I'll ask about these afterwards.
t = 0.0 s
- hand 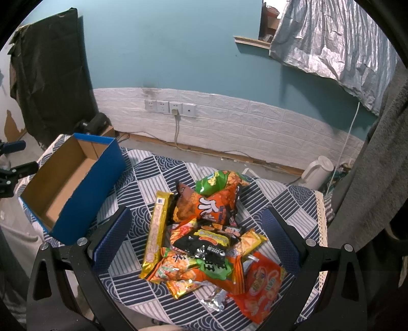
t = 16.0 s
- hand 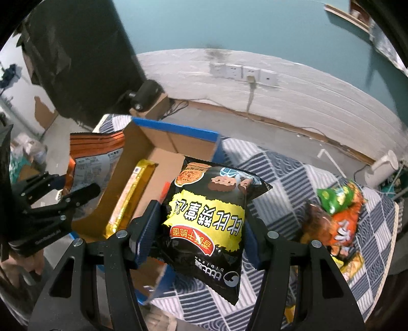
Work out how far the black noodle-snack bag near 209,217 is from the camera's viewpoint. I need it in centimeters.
9.0 centimetres.
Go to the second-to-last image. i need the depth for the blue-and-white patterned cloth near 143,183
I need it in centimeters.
41.0 centimetres.
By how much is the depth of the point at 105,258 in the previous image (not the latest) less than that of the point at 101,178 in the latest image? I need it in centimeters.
9.8 centimetres.
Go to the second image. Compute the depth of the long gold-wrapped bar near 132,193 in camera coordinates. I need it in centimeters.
33.6 centimetres.
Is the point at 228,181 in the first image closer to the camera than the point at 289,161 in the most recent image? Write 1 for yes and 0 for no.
0
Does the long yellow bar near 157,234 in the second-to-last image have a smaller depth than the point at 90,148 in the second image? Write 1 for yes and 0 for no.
0
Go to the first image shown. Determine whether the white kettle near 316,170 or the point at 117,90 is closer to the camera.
The white kettle near 316,170.
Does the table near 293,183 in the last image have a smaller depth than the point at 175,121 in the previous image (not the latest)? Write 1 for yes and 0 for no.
1
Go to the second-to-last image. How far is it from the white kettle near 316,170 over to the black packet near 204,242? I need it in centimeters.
79.8 centimetres.
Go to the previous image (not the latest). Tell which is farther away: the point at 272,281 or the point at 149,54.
The point at 149,54.
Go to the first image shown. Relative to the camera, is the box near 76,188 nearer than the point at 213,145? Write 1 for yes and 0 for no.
1
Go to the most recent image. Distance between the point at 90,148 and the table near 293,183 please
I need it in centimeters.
36.0 centimetres.
